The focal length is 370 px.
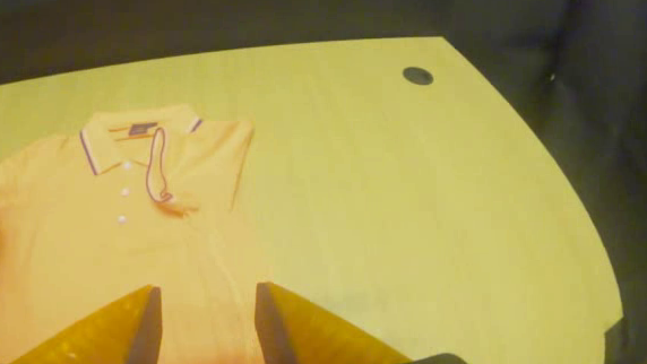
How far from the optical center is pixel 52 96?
0.51 metres

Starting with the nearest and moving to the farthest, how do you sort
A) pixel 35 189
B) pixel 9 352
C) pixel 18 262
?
1. pixel 9 352
2. pixel 18 262
3. pixel 35 189

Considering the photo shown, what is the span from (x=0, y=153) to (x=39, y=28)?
29.6 centimetres

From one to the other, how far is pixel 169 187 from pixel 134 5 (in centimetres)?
40.5

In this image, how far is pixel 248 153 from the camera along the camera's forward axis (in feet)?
1.51

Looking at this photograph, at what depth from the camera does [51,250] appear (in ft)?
1.02

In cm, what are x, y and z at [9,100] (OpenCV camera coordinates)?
(-60.1, -17.2, 49.2)

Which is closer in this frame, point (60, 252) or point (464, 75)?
point (60, 252)

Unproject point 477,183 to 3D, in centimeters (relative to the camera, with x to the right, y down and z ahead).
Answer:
(20.9, 0.8, 45.6)

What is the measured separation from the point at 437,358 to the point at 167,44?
69.6cm

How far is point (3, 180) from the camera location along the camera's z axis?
364 millimetres

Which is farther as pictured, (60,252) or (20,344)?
(60,252)

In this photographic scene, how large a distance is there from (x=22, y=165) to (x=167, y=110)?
0.817 feet

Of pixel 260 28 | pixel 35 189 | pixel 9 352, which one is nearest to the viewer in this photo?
pixel 9 352

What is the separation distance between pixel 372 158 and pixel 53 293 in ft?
1.37

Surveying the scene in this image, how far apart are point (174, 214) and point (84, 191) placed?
13.4cm

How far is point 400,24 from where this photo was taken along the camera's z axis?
2.253ft

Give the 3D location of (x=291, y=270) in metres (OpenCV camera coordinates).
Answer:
(-0.028, 0.101, 0.355)

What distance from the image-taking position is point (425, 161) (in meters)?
0.48

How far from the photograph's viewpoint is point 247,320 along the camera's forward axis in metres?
0.31

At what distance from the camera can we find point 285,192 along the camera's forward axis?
42.2 centimetres

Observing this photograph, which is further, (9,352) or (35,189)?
(35,189)

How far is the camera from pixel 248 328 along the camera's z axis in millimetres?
304
